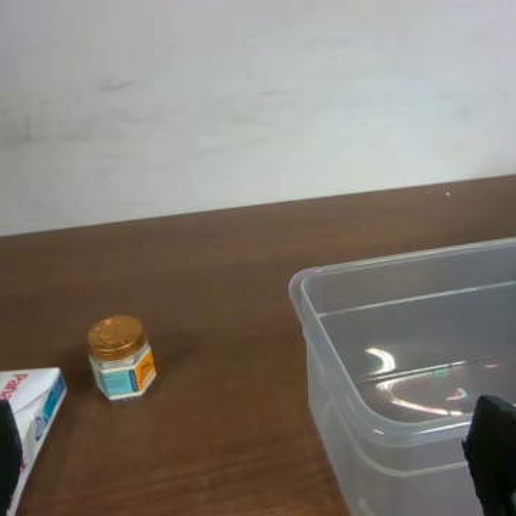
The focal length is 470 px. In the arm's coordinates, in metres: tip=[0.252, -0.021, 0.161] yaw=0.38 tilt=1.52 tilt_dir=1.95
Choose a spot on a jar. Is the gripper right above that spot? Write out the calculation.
Jar: at (121, 357)
Where the gripper would land: below the picture
Gap right in the picture: about -0.092 m
Gap up in the picture: about 0.179 m
Picture right, in the arm's axes = (cos(yaw), sin(yaw)) = (cos(0.38), sin(0.38)) = (0.929, 0.371)
Picture up, in the arm's axes = (-sin(yaw), cos(yaw)) = (-0.371, 0.929)
Move = gap right * picture right + gap up * picture up = -0.092 * (0.929, 0.371) + 0.179 * (-0.371, 0.929) = (-0.152, 0.132) m
Goal = tip + move = (0.252, -0.021) + (-0.152, 0.132) = (0.100, 0.111) m
Length of the move = sqrt((-0.152)^2 + 0.132^2) = 0.201 m
Lined up (within 0.02 m)? 0.201 >= 0.02, so no
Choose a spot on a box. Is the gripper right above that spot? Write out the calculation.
Box: at (442, 327)
Where the gripper would land: below the picture
Gap right in the picture: about 0.130 m
Gap up in the picture: about 0.193 m
Picture right, in the arm's axes = (cos(yaw), sin(yaw)) = (cos(0.38), sin(0.38)) = (0.929, 0.371)
Picture up, in the arm's axes = (-sin(yaw), cos(yaw)) = (-0.371, 0.929)
Move = gap right * picture right + gap up * picture up = 0.130 * (0.929, 0.371) + 0.193 * (-0.371, 0.929) = (0.049, 0.228) m
Goal = tip + move = (0.252, -0.021) + (0.049, 0.228) = (0.301, 0.207) m
Length of the move = sqrt(0.049^2 + 0.228^2) = 0.233 m
Lined up (within 0.02 m)? 0.233 >= 0.02, so no
